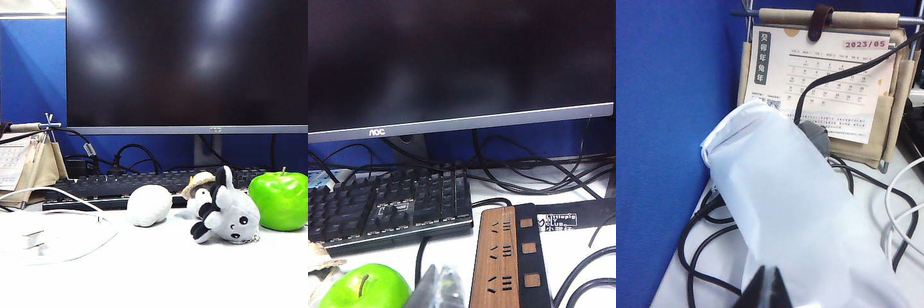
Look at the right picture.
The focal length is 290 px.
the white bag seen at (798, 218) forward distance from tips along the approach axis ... 10 cm.
